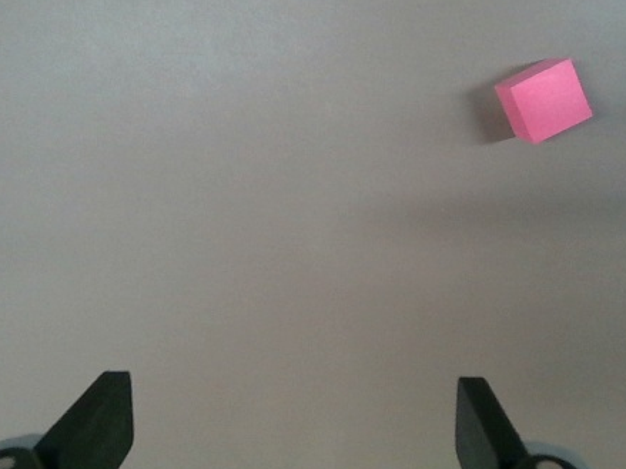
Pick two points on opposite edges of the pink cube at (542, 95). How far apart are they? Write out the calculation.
Actual size: about 6.6 cm
Endpoints: (529, 68), (559, 131)
Size in pixels = sqrt((559 - 529)^2 + (131 - 68)^2) = 70 px
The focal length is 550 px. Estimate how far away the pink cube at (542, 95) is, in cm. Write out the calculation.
Distance = focal length * actual size / size in pixels = 550 * 6.6 / 70 = 51.9 cm
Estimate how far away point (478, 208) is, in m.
0.597
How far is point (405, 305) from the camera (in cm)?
62.7
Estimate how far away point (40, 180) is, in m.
0.614
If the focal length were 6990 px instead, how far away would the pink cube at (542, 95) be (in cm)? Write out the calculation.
Distance = focal length * actual size / size in pixels = 6990 * 6.6 / 70 = 659.1 cm
